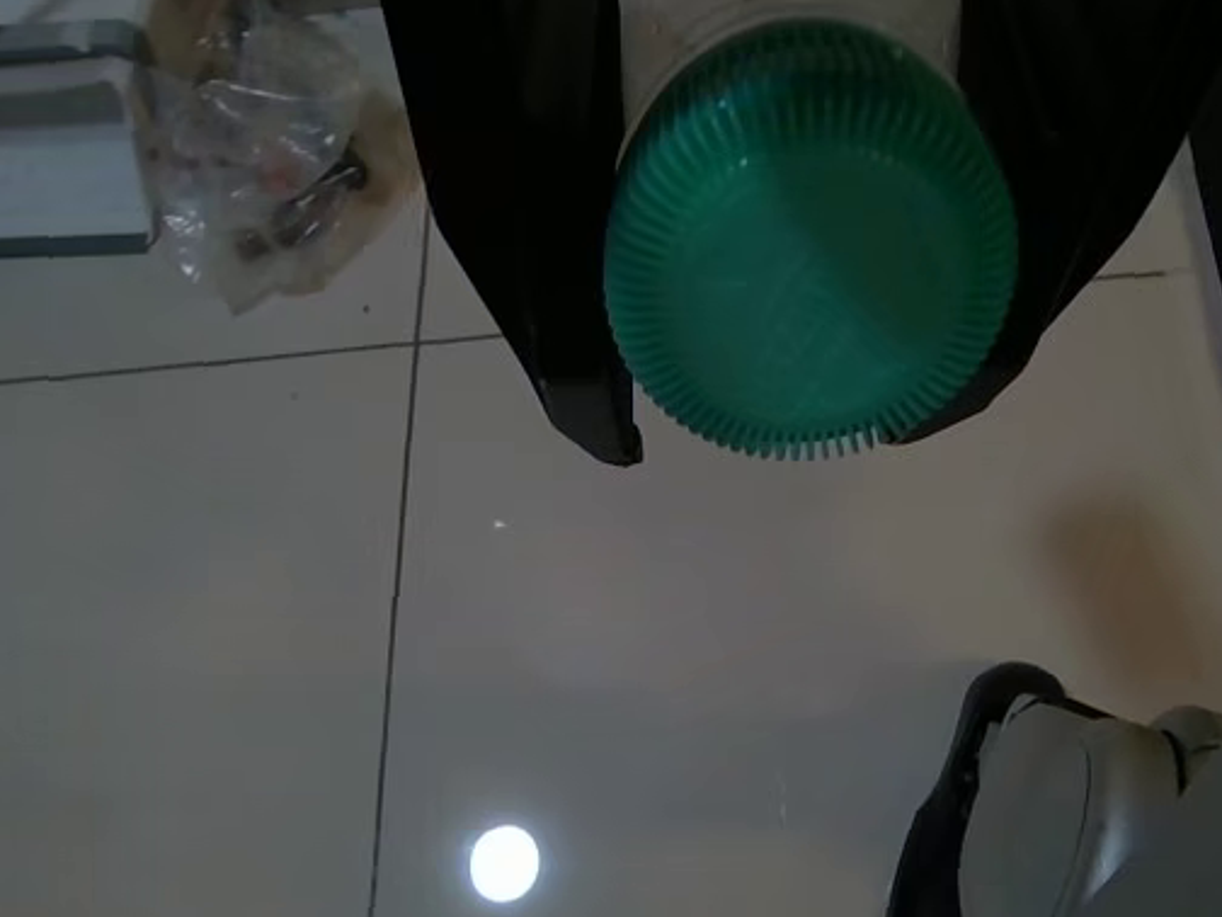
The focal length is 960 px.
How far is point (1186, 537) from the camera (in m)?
0.521
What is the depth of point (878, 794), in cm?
51.4
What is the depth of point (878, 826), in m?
0.511
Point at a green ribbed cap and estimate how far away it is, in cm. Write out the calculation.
Location: (813, 229)
Endpoints: (607, 237), (1017, 237)
Span in the image = 1017 − 607 = 410 px
Physical span ≈ 3.0 cm
Depth = focal length × physical span / span in the image = 960 × 3.0 / 410 = 7.0 cm
